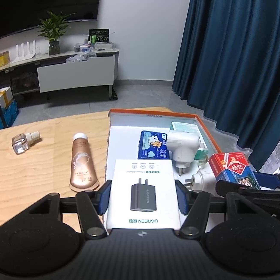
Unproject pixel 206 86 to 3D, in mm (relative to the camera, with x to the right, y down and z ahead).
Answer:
(623, -505, 1361)

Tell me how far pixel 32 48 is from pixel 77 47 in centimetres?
50.2

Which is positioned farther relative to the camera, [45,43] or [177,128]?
[45,43]

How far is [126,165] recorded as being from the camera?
0.154m

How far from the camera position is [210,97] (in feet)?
4.168

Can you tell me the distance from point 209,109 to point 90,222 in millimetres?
1430

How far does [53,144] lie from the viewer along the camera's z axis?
338 millimetres

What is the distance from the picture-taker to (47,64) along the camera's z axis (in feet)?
3.373

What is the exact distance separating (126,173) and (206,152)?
24.0 centimetres

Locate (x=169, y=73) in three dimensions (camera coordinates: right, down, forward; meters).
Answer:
(0.355, -0.807, 1.807)

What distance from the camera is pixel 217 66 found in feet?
3.695

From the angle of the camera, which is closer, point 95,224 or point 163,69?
point 95,224

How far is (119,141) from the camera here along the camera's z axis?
0.365 m

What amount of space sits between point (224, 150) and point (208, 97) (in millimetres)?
525

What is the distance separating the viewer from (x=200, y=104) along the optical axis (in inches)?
58.52

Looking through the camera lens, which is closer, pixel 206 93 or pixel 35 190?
pixel 35 190

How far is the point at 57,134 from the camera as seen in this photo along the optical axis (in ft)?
1.199
